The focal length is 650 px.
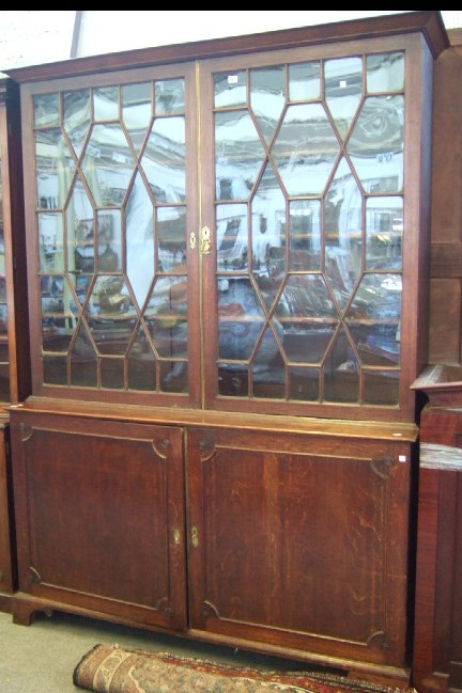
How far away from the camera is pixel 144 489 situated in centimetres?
212

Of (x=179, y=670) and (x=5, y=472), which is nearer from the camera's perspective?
(x=179, y=670)

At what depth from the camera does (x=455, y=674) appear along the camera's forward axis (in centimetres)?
183

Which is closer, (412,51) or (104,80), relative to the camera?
(412,51)

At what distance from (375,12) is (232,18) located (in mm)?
530

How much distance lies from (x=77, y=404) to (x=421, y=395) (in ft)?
3.76

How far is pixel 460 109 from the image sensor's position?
6.63 ft

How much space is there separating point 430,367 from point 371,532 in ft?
1.84

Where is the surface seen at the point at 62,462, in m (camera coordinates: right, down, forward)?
(-0.57, 0.40, 2.23)

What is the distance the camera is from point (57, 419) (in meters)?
2.22

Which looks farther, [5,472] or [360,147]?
[5,472]

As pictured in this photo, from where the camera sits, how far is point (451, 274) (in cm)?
209

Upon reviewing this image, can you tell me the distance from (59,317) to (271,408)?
82 cm

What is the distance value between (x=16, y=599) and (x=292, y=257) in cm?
156

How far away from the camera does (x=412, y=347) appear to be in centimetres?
186

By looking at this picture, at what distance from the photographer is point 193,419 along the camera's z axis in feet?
6.72

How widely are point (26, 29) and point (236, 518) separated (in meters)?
2.17

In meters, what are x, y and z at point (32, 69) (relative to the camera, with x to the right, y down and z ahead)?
(-0.65, -0.91, 2.15)

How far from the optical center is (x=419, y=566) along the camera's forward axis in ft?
5.97

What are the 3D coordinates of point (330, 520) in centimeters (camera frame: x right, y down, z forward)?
(29, 51, 190)

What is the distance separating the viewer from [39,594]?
2.33 meters
